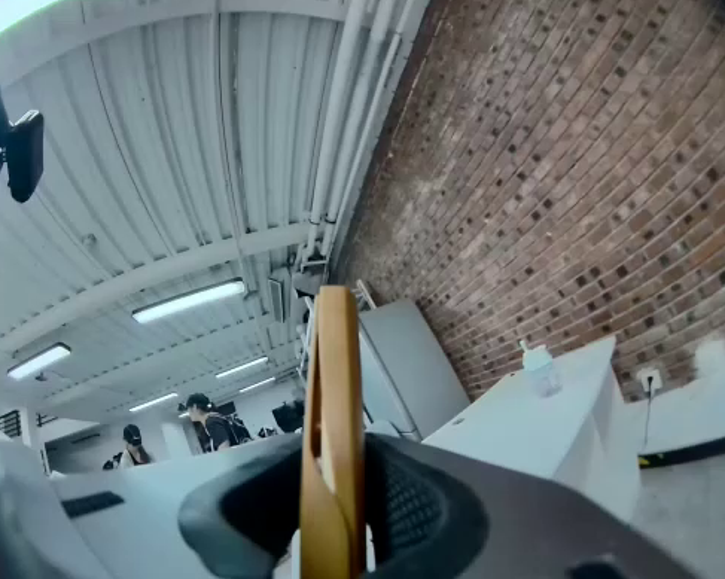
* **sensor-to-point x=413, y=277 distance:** 1.8 m
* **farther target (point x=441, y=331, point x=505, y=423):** point x=441, y=331
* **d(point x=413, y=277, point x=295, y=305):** 2.1 m
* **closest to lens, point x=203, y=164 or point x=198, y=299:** point x=203, y=164
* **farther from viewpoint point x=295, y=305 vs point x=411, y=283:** point x=295, y=305
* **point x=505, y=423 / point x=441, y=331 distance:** 1.1 m
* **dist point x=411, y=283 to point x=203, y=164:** 1.9 m
